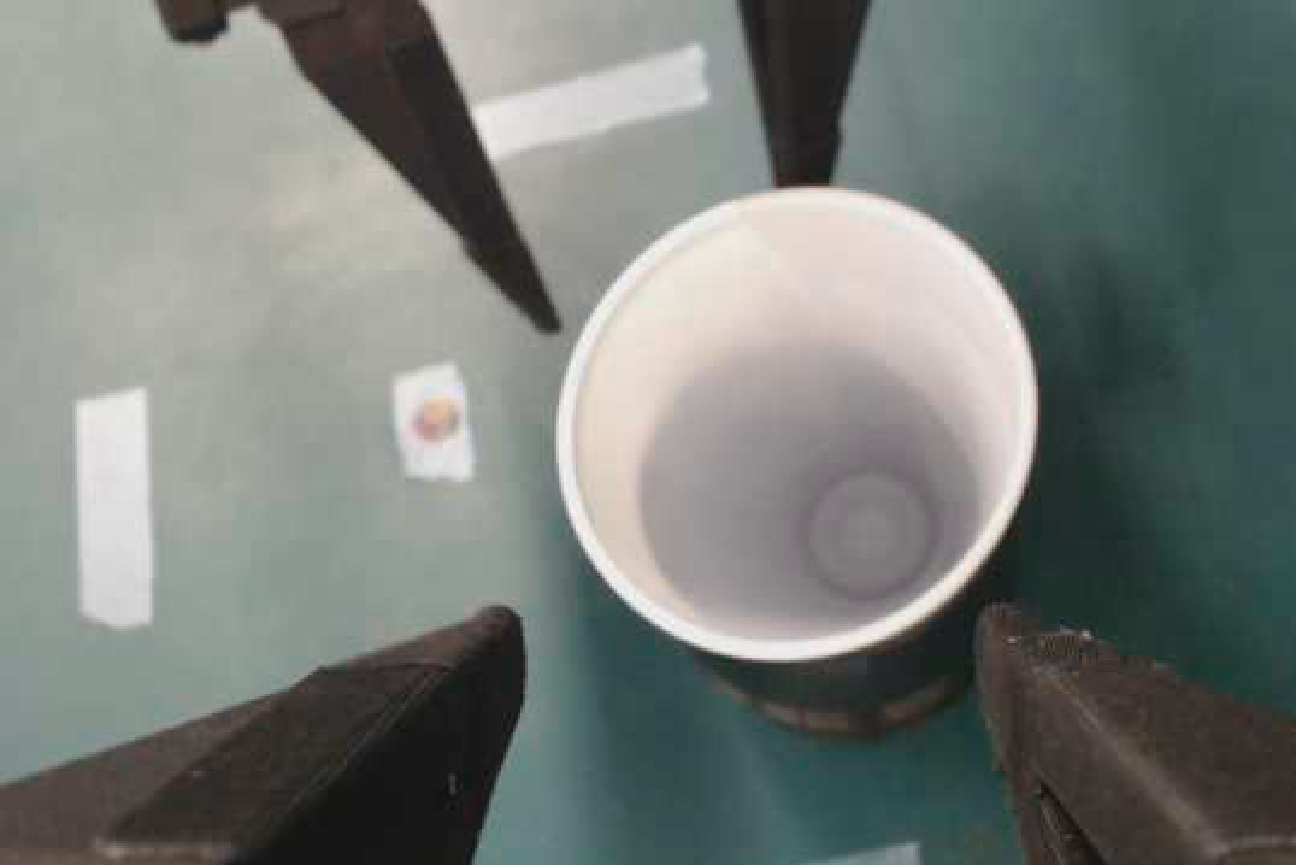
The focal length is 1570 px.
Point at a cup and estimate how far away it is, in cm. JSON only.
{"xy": [808, 434], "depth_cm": 31.5}
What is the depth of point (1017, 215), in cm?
36.7
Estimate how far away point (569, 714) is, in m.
0.34
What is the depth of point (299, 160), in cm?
40.2
